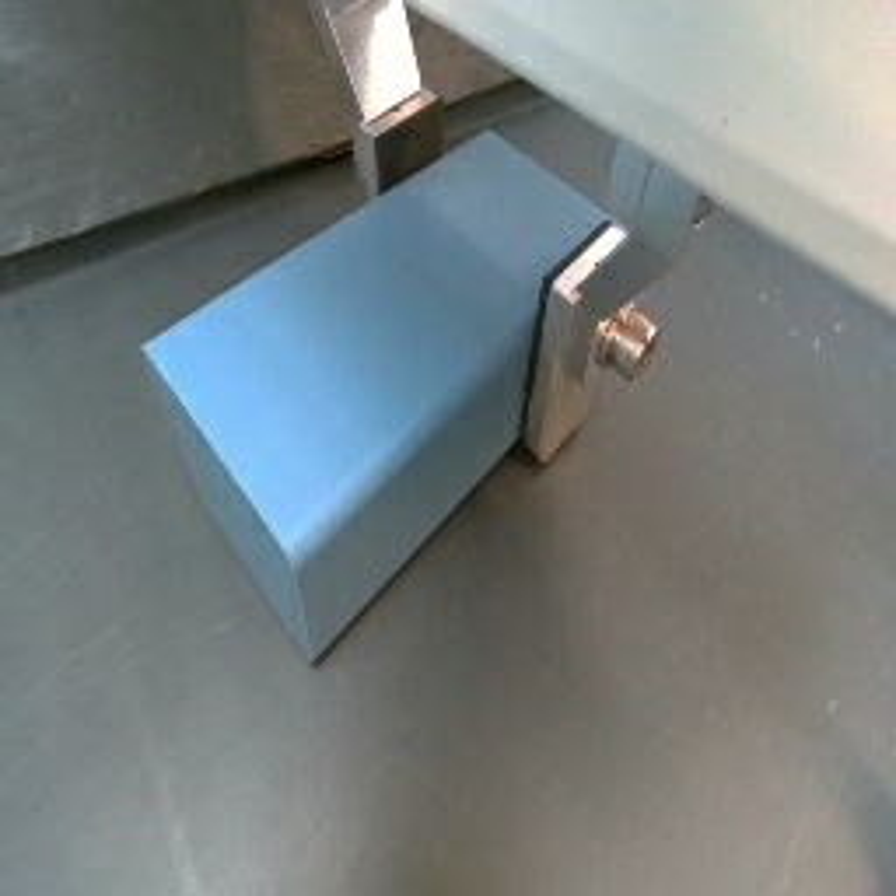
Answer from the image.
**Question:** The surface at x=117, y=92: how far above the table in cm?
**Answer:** 2.6

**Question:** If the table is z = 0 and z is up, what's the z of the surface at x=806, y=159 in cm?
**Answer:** 8.1

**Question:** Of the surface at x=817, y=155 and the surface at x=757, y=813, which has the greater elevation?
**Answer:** surface at x=817, y=155

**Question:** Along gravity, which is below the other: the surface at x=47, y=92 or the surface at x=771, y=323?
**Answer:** surface at x=771, y=323

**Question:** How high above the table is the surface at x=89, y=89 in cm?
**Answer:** 2.8

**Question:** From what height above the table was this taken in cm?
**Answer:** 10.7

